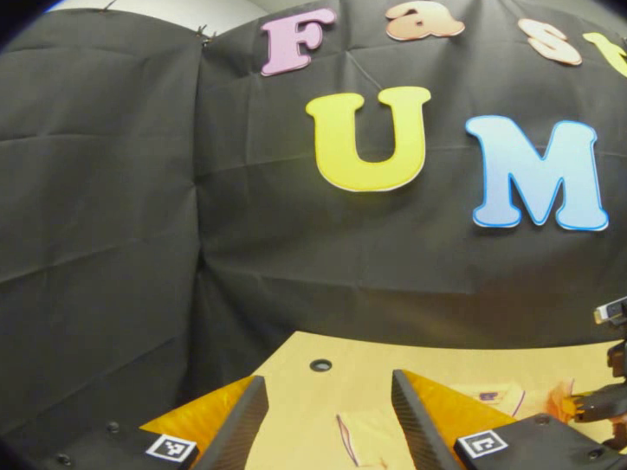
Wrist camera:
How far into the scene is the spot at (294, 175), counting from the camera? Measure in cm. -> 47.4
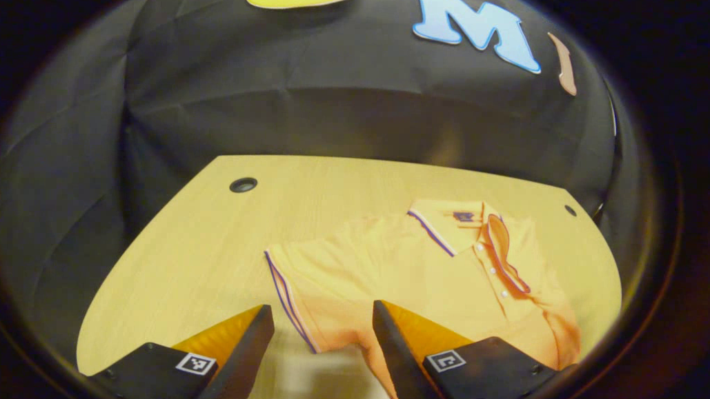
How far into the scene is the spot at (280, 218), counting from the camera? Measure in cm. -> 27.7
